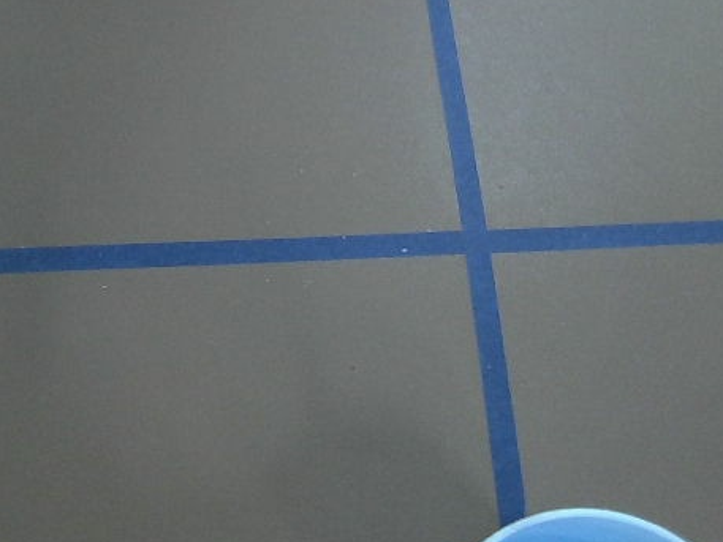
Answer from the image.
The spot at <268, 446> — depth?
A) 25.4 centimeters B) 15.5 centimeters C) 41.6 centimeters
A)
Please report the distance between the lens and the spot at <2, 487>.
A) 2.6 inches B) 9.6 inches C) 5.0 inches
B)
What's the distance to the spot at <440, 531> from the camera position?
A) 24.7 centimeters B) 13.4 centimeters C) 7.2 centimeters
A)
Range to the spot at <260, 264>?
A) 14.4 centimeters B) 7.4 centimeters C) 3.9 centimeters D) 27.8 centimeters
D)
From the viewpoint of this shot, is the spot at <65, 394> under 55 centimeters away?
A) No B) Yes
B)
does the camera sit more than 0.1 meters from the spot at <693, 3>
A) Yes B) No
A)
